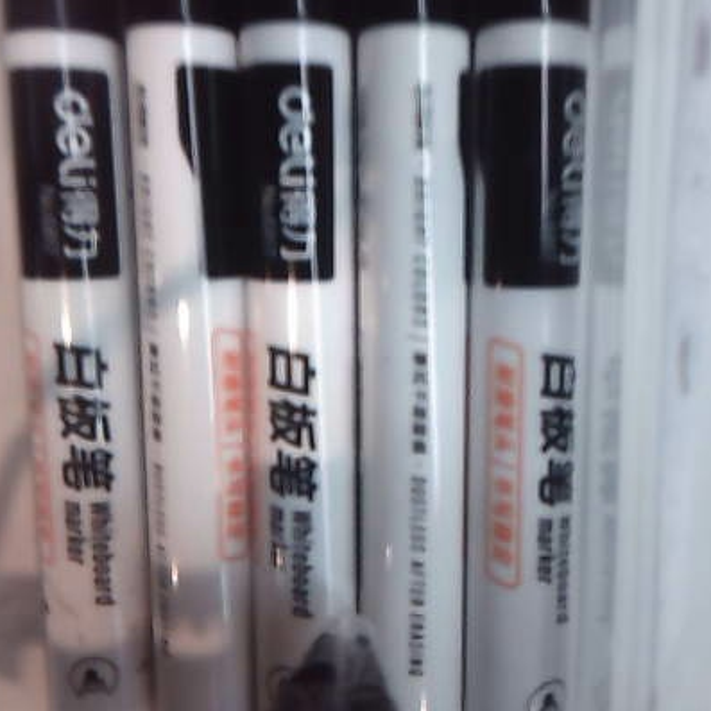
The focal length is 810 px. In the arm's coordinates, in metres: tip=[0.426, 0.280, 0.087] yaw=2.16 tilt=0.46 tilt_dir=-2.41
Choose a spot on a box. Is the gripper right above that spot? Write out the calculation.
Box: pixel (633, 271)
Where the gripper would land: (363, 598)
Gap right in the picture ~ 0.035 m
Gap up in the picture ~ 0.045 m
Picture right, in the arm's axes = (cos(yaw), sin(yaw)) = (cos(2.16), sin(2.16)) = (-0.556, 0.831)
Picture up, in the arm's axes = (-sin(yaw), cos(yaw)) = (-0.831, -0.556)
Move = gap right * picture right + gap up * picture up = 0.035 * (-0.556, 0.831) + 0.045 * (-0.831, -0.556) = (-0.057, 0.004) m
Target = tip + move = (0.426, 0.280) + (-0.057, 0.004) = (0.369, 0.284) m
Distance to move = sqrt((-0.057)**2 + 0.004**2) = 0.057 m
Lined up (within 0.02 m)? 0.057 >= 0.02, so no
